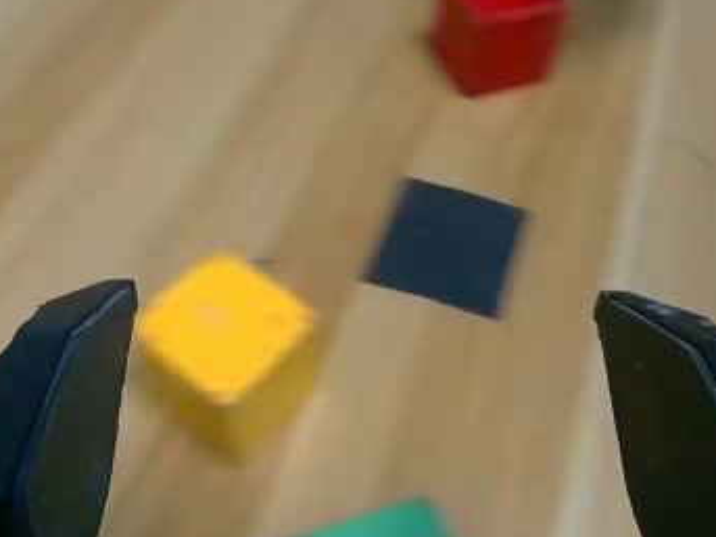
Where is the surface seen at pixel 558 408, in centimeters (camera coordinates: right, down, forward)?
(6.1, 4.3, 25.6)

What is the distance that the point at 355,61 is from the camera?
0.364 meters

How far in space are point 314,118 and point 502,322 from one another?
121 millimetres

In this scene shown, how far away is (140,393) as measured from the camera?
25.2 cm

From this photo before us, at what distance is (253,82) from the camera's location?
352mm

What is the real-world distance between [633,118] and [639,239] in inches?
2.67

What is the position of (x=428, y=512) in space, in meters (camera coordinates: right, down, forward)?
(0.016, 0.057, 0.191)

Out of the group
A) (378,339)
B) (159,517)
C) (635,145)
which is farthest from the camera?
(635,145)

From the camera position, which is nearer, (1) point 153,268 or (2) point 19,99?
(1) point 153,268

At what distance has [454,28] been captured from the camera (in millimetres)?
342

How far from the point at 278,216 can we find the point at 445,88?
10.1cm

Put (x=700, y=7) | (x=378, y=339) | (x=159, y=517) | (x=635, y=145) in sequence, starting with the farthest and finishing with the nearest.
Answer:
(x=700, y=7) > (x=635, y=145) > (x=378, y=339) > (x=159, y=517)

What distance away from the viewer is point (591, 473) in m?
0.242

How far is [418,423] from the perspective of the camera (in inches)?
9.85

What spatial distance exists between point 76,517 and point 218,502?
5.75 inches

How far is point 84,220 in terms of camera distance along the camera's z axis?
0.298m

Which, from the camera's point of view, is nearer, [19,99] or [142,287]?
[142,287]

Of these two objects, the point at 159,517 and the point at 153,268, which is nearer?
the point at 159,517

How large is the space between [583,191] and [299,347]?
14.4 cm

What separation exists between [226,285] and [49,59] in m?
0.187

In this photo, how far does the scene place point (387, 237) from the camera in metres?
0.298

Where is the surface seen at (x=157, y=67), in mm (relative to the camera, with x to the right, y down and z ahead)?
(-88, -88, 357)

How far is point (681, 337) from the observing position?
0.104m
